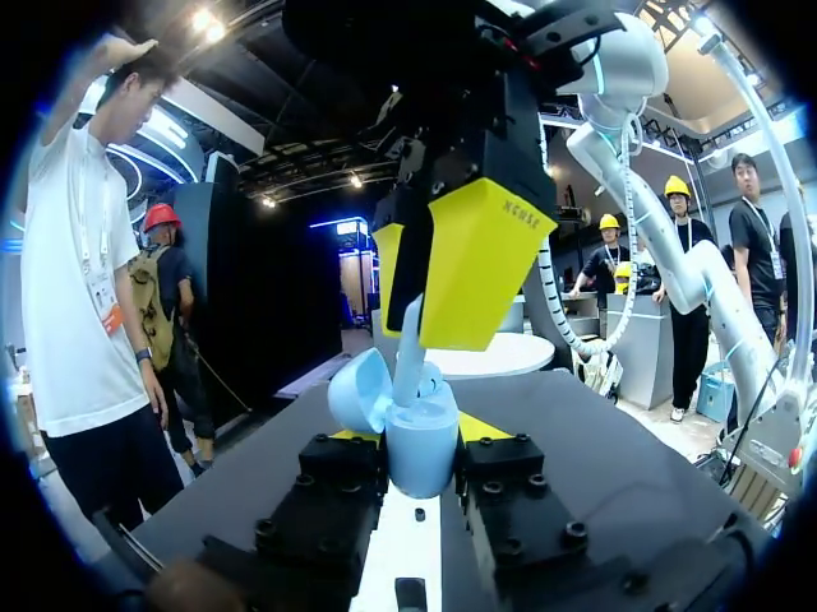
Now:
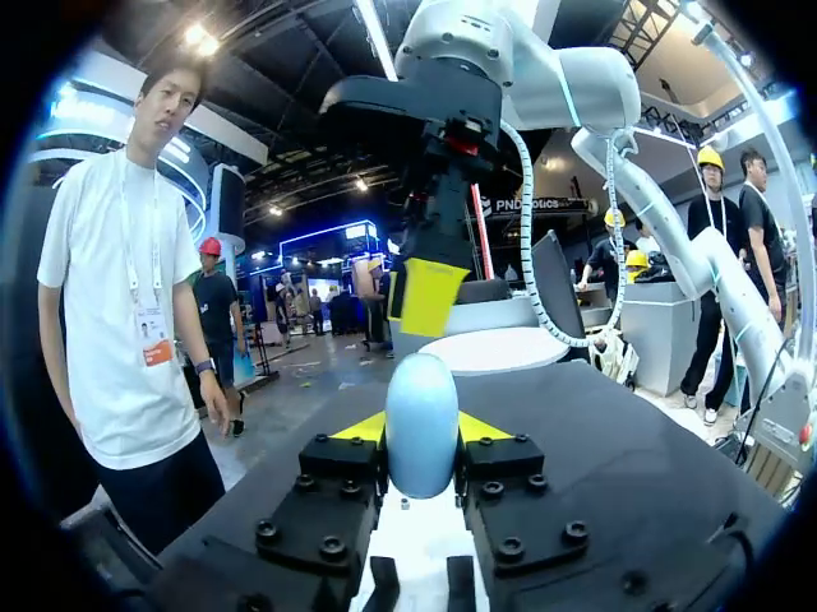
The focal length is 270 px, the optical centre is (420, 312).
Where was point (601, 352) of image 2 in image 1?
[585, 362]
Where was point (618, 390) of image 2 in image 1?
[602, 401]
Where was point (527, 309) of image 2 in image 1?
[517, 314]
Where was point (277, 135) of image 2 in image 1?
[276, 126]
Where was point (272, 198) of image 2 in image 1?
[266, 189]
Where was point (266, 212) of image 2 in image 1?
[259, 203]
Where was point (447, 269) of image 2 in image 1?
moved
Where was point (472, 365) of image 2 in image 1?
[454, 369]
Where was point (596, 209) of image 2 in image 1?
[589, 219]
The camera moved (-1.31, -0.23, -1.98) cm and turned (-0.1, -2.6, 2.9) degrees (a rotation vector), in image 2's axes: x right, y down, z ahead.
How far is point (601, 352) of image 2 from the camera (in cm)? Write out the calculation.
Same point in image 1: (585, 362)
Lens distortion: too large to triangulate
Depth ≈ 125.9 cm
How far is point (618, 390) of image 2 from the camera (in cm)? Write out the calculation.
Same point in image 1: (602, 401)
Lens distortion: too large to triangulate
Depth ≈ 41.4 cm
